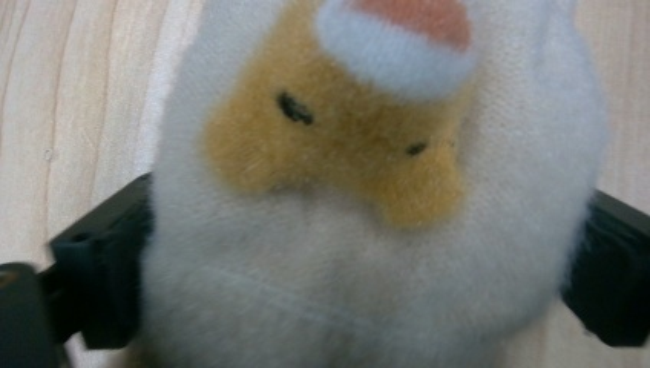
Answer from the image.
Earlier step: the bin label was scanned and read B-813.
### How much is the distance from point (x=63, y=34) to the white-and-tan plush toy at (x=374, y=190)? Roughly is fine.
11 cm

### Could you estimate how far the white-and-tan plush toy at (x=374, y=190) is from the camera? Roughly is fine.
7 cm

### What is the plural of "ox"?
Oxen

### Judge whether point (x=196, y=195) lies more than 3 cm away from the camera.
yep

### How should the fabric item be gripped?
Gently, from both sides

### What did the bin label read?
The bin label read B-813.

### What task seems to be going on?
A gripper seems to be picking up or placing a soft fabric item.

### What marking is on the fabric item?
A tan animal face with dark eyes

